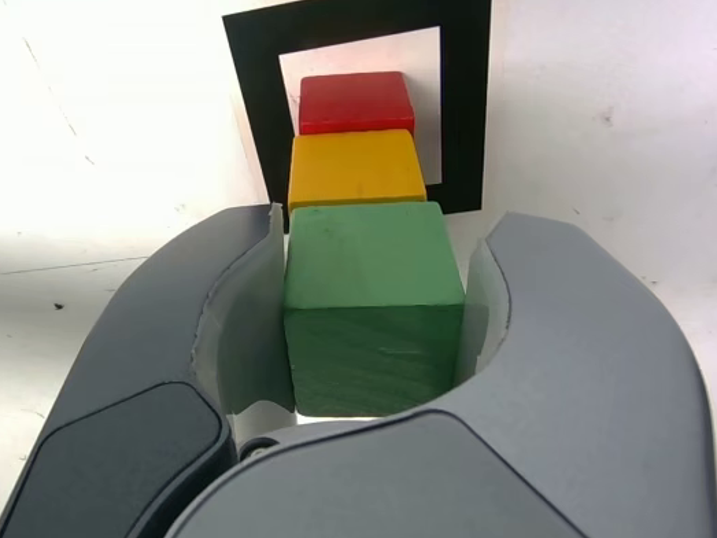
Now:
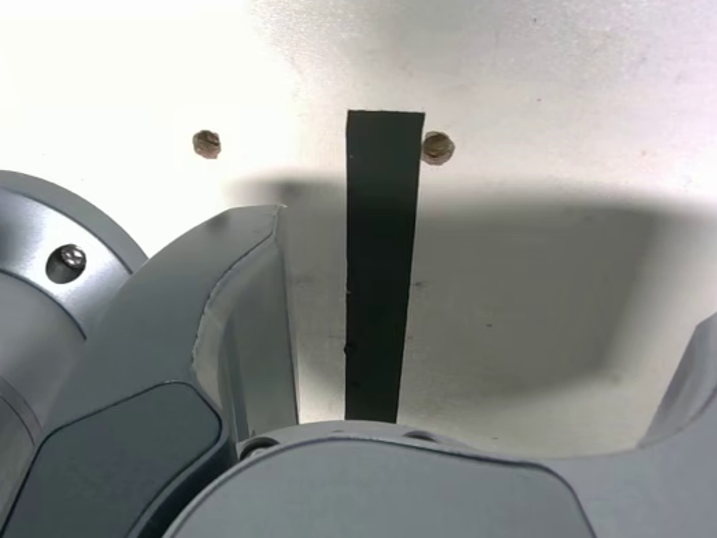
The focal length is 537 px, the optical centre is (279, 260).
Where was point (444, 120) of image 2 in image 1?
out of view
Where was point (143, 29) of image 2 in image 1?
out of view
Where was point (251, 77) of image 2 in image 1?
out of view
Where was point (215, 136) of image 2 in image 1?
out of view
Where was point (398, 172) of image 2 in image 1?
out of view
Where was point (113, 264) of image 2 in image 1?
out of view
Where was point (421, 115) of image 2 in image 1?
out of view
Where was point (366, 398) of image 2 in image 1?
out of view
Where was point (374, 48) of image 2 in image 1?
out of view
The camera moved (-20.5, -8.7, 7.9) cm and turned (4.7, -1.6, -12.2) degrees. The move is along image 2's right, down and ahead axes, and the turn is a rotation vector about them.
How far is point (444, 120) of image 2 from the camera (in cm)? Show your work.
In image 1: out of view, so can't triangulate
Depth by eye ≈ 13.8 cm
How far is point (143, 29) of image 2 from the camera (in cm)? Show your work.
In image 1: out of view, so can't triangulate
Depth by eye ≈ 14.1 cm
